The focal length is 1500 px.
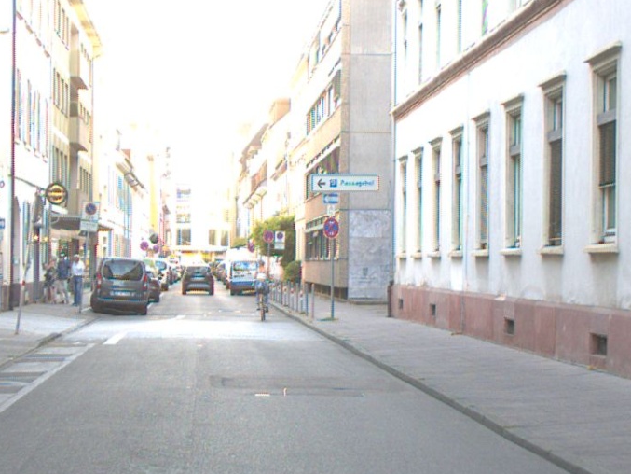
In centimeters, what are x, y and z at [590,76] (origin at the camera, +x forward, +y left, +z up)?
(2242, -406, 226)

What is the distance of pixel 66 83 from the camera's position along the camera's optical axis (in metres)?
63.3

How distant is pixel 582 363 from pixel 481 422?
6799 millimetres

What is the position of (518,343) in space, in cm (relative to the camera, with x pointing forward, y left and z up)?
(2709, -364, -183)

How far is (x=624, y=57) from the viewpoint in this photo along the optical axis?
20738 mm

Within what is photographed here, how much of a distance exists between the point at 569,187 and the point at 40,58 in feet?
110

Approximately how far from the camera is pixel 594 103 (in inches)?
878

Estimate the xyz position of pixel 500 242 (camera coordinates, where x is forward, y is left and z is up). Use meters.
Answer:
(29.19, -3.55, -0.09)

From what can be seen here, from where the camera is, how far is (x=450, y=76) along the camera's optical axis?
34.6 m

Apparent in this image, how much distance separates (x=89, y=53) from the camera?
78839mm

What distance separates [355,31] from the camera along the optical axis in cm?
6248

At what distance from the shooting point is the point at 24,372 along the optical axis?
23073 mm

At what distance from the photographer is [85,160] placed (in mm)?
73803

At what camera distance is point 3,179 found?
148 feet
